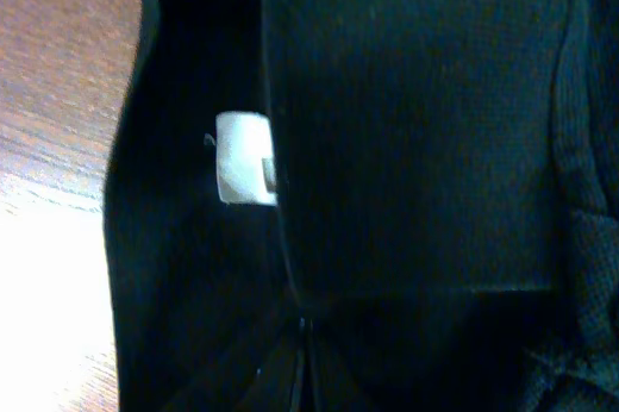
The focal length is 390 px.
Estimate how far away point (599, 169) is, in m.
0.074
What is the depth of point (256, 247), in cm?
14.6
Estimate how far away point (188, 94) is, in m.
0.134
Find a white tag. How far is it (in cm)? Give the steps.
Position in the image: (243, 130)
Endpoints: (243, 113), (246, 203)
Apparent size = √((246 - 243)² + (203 - 113)²) = 90 px
Real size ≈ 3.2 cm
Distance from the camera = focal length × real size / apparent size = 390 × 3.2 / 90 = 13.9 cm
